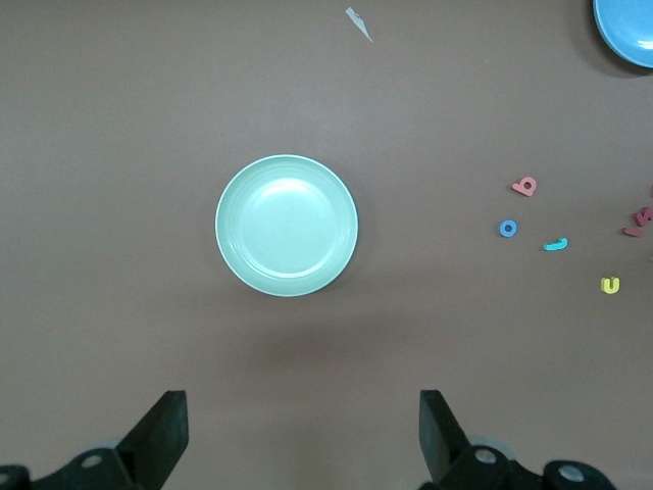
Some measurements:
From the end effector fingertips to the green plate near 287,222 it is 419 mm.
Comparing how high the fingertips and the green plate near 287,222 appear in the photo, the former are lower.
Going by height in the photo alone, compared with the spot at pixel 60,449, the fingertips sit higher.
